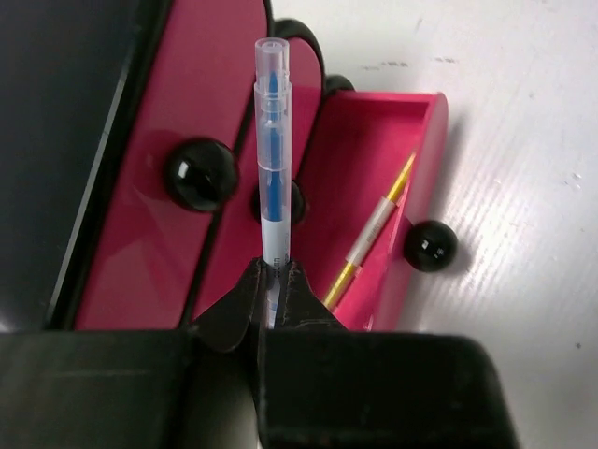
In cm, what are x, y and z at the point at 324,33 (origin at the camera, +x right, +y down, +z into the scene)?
(2.8, -16.8, 31.5)

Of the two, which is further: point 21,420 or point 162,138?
point 162,138

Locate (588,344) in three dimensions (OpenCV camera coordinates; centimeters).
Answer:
(15.8, 6.2, 19.3)

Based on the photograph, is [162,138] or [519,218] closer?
[162,138]

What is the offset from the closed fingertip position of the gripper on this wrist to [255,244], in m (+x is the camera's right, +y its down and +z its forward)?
(-0.015, -0.008, 0.056)

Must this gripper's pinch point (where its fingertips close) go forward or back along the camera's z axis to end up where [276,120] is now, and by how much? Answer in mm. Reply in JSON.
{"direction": "back", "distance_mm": 51}

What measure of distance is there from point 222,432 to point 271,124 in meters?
0.073

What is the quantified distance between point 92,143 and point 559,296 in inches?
9.51

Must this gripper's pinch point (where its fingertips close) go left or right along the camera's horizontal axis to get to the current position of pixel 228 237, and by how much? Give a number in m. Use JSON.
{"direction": "left", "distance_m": 0.027}

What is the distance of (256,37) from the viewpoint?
169mm

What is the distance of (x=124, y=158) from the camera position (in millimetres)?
130

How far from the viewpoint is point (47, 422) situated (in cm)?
2.9

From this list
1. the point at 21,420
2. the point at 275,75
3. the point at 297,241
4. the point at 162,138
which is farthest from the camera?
the point at 297,241

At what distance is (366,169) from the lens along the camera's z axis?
0.863ft

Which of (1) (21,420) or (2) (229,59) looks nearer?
(1) (21,420)

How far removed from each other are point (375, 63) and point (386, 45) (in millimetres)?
15

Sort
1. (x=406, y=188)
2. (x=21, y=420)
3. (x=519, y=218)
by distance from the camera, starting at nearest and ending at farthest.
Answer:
(x=21, y=420) < (x=406, y=188) < (x=519, y=218)

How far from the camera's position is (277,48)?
8.8cm

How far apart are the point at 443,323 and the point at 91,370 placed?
23.4 centimetres

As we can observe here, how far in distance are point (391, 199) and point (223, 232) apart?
0.115m

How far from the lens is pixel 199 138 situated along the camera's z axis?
0.148 metres

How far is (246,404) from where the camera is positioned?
69mm

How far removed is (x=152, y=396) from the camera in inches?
1.34

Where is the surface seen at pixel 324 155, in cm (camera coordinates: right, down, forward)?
(2.5, -5.5, 27.9)

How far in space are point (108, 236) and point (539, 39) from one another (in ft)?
0.887

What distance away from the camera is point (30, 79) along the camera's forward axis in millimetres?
159

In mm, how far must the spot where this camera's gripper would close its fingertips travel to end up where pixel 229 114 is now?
74
